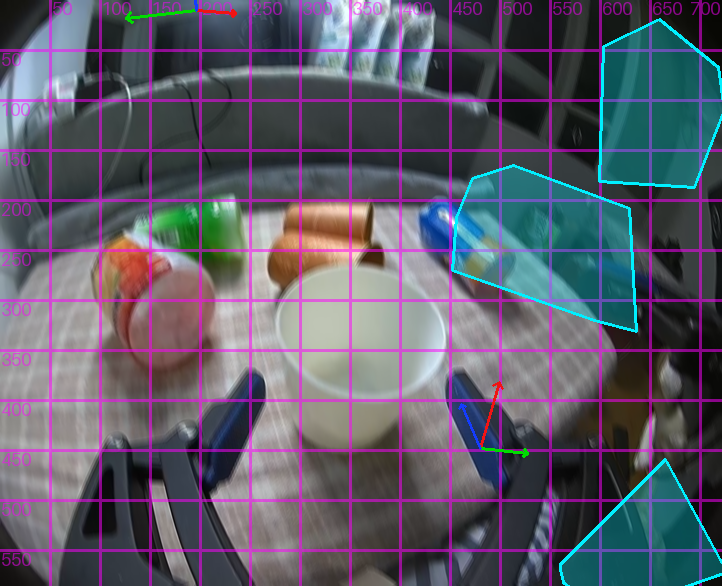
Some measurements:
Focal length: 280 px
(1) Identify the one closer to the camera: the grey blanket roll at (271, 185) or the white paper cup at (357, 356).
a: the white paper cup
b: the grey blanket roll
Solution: a
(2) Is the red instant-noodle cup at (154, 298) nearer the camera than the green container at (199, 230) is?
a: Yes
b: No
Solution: a
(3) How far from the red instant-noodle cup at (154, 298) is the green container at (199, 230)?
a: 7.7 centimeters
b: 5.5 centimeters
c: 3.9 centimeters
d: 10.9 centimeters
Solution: d
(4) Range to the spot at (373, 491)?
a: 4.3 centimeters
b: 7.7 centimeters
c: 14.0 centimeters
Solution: c
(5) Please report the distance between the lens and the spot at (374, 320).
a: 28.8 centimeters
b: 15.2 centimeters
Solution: b
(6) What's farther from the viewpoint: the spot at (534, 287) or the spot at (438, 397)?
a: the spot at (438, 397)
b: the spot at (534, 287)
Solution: b
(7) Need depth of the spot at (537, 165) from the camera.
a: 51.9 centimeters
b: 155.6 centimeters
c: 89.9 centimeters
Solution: a
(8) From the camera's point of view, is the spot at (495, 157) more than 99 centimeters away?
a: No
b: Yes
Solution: a
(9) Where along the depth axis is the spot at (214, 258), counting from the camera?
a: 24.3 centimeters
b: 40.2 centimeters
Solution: a
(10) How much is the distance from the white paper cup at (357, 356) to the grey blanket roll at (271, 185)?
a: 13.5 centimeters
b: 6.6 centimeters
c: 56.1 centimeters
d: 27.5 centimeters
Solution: d
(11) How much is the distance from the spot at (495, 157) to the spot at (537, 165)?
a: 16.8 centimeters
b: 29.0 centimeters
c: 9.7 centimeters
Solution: a
